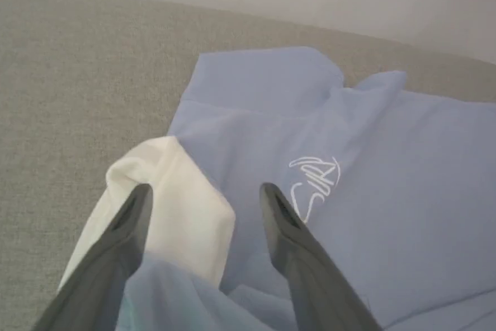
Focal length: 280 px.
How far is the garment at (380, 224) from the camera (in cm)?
24.6
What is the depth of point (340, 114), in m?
0.229
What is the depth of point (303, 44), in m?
0.340
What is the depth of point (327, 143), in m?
0.218
